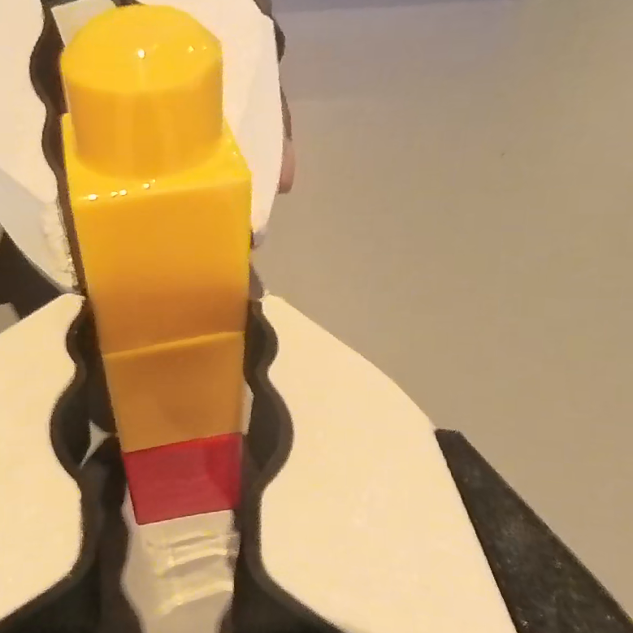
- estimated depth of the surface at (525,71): 40.0 cm
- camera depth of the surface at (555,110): 37.1 cm
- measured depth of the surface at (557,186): 32.3 cm
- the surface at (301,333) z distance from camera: 11.3 cm
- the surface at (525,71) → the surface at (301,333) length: 33.6 cm
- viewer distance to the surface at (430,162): 33.0 cm
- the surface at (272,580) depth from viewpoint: 6.9 cm
